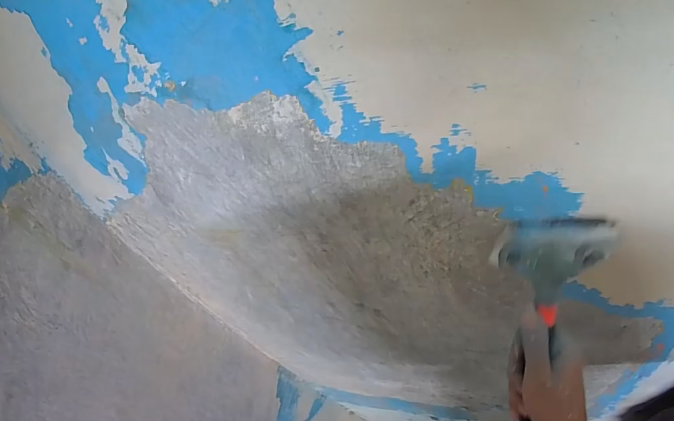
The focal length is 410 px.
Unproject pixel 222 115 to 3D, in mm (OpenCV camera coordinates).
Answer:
(-88, -73, 298)

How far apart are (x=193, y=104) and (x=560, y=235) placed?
0.296 meters

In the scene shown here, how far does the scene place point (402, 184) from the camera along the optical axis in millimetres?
309

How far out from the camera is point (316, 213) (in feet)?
1.225

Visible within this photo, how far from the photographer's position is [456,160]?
0.883ft

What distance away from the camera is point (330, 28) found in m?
0.216

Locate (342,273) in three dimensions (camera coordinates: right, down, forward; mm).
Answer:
(6, 70, 459)

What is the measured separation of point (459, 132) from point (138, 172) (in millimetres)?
326

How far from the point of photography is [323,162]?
313 mm

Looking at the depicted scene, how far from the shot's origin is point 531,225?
0.958 feet

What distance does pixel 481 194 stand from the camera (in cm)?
29.0

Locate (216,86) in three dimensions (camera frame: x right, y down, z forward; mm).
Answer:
(-87, -89, 274)

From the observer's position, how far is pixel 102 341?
0.508m

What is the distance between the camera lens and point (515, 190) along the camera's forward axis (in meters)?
0.275

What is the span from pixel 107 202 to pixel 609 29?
0.541 metres
